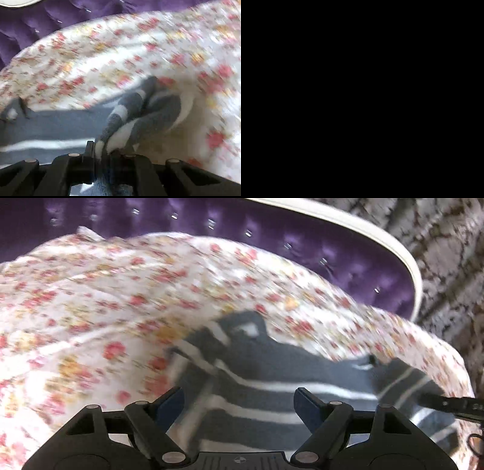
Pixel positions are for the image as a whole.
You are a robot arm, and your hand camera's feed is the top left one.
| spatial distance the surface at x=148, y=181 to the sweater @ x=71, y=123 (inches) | 8.2 |
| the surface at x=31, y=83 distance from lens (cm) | 41.1 |
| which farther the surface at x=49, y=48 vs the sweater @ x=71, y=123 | surface at x=49, y=48 |
